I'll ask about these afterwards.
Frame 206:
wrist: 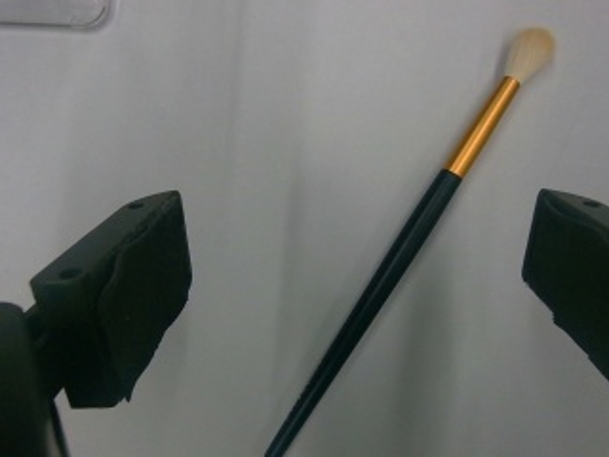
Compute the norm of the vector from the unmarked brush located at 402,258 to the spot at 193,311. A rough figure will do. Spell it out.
seven centimetres

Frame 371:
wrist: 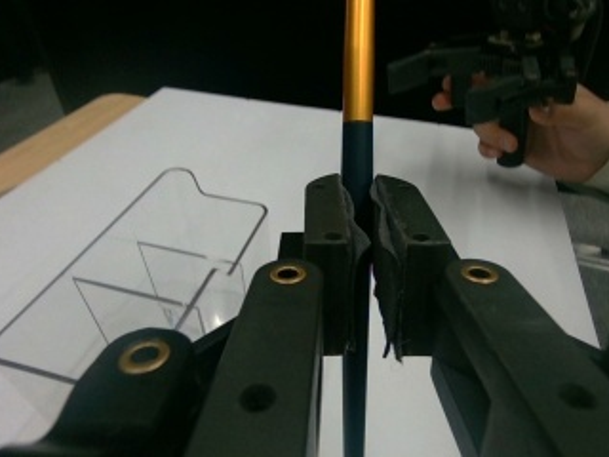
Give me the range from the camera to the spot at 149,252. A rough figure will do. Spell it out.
twenty-three centimetres

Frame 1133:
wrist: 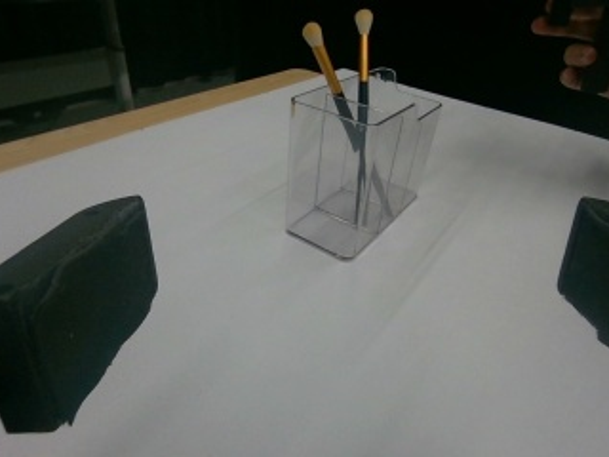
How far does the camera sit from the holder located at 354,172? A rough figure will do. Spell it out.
twenty-six centimetres

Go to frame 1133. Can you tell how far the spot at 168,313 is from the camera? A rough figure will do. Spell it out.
twenty-five centimetres

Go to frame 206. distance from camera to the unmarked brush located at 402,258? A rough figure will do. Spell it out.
thirteen centimetres

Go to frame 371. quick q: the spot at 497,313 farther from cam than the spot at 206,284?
no

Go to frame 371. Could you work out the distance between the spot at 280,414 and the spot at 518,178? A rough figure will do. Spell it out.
forty-five centimetres

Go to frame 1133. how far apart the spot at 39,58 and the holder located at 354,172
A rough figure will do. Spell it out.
one hundred seventy-one centimetres

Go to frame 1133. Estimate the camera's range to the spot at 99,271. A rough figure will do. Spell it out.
seven centimetres

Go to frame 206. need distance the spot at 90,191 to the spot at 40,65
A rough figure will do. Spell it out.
five centimetres

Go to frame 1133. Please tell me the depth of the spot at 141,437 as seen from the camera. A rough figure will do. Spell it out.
nineteen centimetres

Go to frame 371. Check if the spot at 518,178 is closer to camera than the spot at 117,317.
no

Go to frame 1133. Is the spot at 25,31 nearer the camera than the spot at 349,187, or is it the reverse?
the spot at 349,187

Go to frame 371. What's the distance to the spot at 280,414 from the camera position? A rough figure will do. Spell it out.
five centimetres

